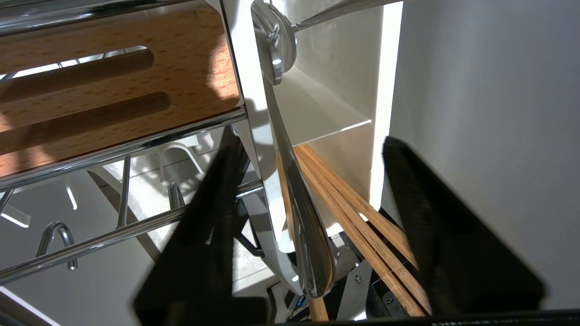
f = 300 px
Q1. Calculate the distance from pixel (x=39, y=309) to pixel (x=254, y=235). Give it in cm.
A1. 40.5

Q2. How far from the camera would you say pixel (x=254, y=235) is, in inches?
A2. 27.4

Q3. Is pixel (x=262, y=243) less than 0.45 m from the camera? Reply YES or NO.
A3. NO

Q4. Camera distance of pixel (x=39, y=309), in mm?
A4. 361

